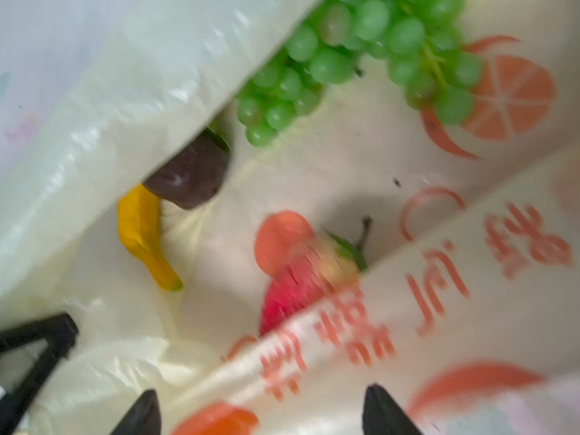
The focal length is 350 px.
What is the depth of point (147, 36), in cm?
13.8
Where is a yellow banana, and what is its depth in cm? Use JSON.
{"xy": [141, 204], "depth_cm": 25.1}
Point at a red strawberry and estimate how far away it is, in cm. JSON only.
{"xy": [326, 264], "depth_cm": 16.8}
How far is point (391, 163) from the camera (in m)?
0.206
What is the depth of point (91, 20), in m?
0.365
